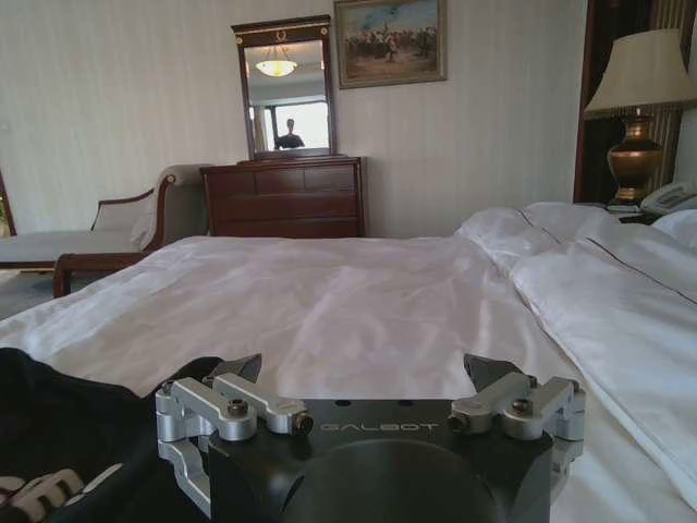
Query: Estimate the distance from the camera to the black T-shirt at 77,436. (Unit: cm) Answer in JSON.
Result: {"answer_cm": 47}
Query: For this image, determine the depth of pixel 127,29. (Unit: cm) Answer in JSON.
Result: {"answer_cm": 330}
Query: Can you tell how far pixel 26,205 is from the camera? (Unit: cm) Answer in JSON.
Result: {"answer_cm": 380}
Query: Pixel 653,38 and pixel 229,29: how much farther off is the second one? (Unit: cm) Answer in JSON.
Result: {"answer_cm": 148}
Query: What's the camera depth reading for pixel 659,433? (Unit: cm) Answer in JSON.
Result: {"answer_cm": 38}
